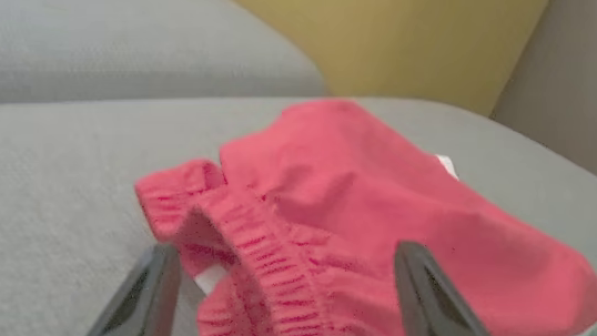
Q1. Could you tell me how far apart the spot at pixel (549, 78) and the spot at pixel (539, 9) really are?
Options: 11.3 cm | 35.0 cm | 61.8 cm | 19.9 cm
A1. 11.3 cm

Q2. Can you see whether the spot at pixel (31, 148) or the spot at pixel (48, 219) is farther from the camera?
Options: the spot at pixel (48, 219) | the spot at pixel (31, 148)
A2. the spot at pixel (31, 148)

Q3. I want to know how far the spot at pixel (285, 315) is from the camera.
Options: 3.3 cm | 7.0 cm | 14.5 cm
A3. 14.5 cm

Q4. Which one is more distant from the lens: the spot at pixel (354, 42) or the spot at pixel (289, 236)?
Options: the spot at pixel (289, 236) | the spot at pixel (354, 42)
A4. the spot at pixel (354, 42)

Q5. What distance is the spot at pixel (549, 78) from the camera at?
Options: 89.0 cm | 162.9 cm
A5. 89.0 cm

Q6. What's the length of the vector from the spot at pixel (31, 148) to the spot at pixel (48, 219)?
Options: 7.3 cm | 3.7 cm
A6. 7.3 cm

